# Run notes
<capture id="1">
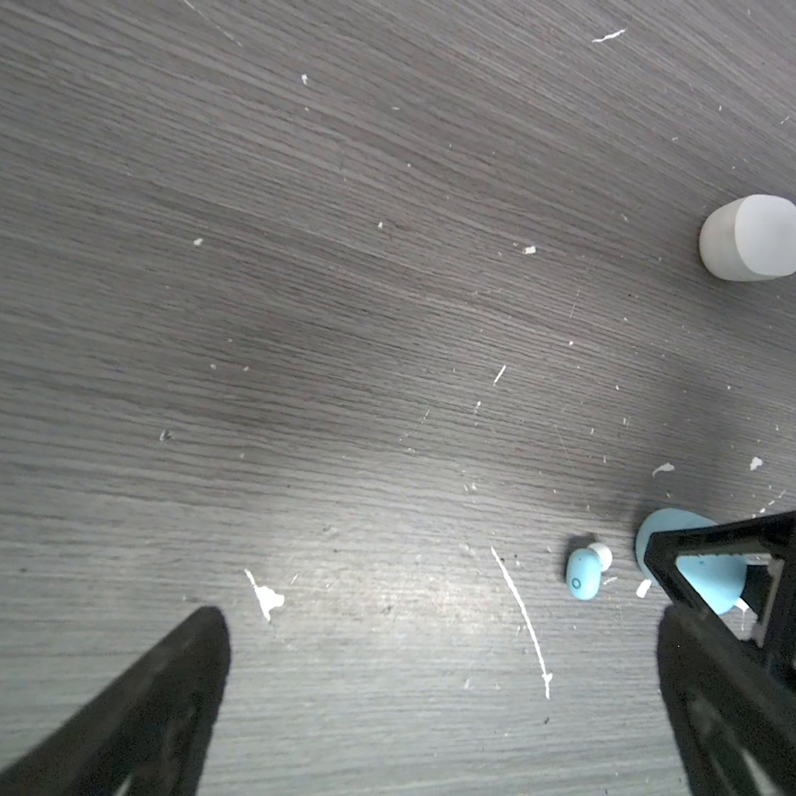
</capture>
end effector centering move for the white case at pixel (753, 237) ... right by 7 inches, up by 2 inches
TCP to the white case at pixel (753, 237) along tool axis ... 7 inches
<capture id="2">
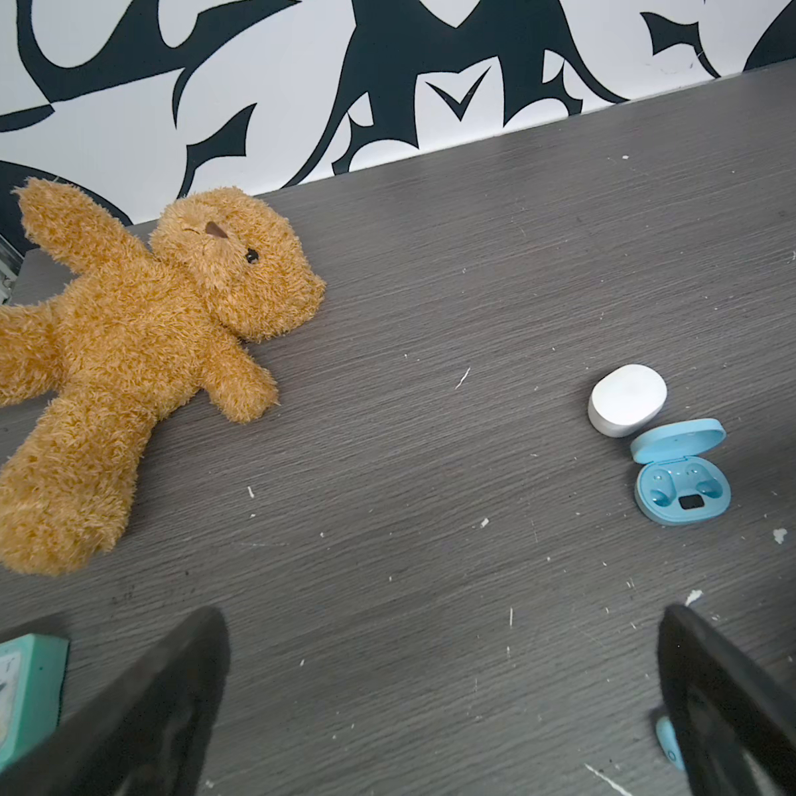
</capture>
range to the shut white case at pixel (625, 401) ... 13 inches
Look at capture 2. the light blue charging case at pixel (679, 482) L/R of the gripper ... right
